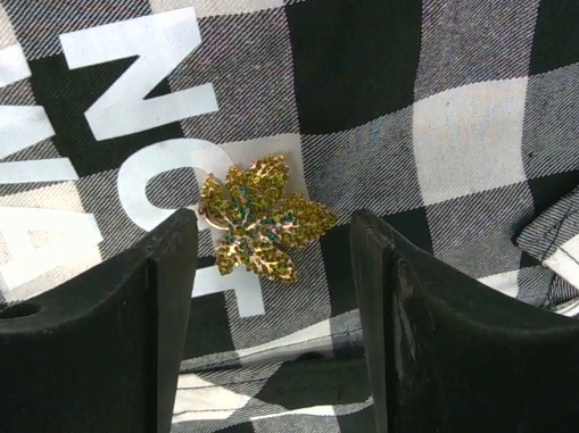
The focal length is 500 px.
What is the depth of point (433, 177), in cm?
15.9
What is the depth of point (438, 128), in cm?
15.1
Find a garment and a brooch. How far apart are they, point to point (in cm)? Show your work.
Garment: at (66, 46), depth ≈ 13.1 cm
Brooch: at (271, 222), depth ≈ 15.1 cm
Difference in the image plane ≈ 7.3 cm
Depth difference = 15.1 - 13.1 = 2.0 cm
Distance = √(difference in the image plane² + depth difference²) = √(7.3² + 2.0²) = 7.6 cm
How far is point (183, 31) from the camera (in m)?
0.131
